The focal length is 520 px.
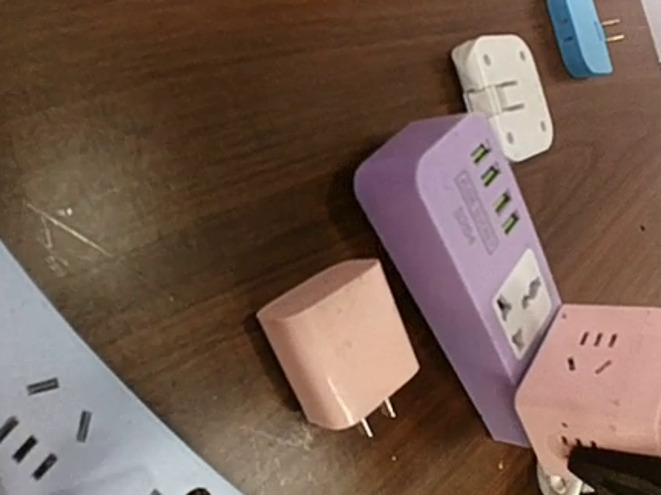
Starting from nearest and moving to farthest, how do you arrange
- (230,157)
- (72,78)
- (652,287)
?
(72,78)
(230,157)
(652,287)

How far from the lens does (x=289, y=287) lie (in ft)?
0.582

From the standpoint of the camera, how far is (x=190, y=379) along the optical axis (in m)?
0.154

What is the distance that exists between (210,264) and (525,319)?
12.4 centimetres

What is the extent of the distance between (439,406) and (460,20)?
19.2 cm

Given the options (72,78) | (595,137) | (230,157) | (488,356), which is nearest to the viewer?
(72,78)

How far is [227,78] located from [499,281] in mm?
123

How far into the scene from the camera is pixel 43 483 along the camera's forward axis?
0.101m

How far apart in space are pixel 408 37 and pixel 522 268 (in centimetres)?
11.6

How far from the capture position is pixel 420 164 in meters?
0.161

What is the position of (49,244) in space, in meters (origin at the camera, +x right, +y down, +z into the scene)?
(-0.079, -0.001, 0.132)

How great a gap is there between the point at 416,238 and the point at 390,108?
0.213ft

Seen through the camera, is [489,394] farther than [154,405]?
Yes

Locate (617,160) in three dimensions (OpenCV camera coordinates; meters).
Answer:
(0.219, -0.069, 0.350)

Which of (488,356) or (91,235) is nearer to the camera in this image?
(91,235)

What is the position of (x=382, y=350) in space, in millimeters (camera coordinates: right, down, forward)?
(17, 33, 165)

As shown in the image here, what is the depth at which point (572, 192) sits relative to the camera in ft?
0.983

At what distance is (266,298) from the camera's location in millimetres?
172

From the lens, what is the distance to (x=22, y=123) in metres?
0.128

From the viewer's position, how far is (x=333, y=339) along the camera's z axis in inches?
6.05

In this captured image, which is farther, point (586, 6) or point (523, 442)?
point (586, 6)

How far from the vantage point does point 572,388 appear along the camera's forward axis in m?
0.171
